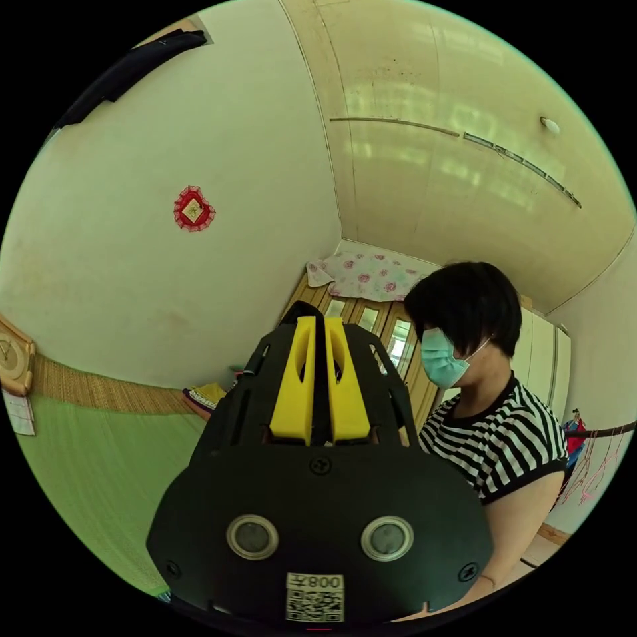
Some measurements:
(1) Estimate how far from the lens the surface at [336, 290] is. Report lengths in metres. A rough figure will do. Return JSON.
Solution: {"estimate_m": 2.8}
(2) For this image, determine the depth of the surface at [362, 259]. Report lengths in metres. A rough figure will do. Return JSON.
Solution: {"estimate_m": 3.0}
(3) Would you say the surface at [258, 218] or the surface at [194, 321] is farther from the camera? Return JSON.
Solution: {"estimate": "surface at [258, 218]"}
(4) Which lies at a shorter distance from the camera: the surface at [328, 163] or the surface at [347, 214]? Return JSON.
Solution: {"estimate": "surface at [328, 163]"}
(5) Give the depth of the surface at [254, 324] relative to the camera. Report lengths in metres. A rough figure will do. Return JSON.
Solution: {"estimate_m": 2.5}
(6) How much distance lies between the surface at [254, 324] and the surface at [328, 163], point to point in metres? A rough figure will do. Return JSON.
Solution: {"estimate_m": 2.7}
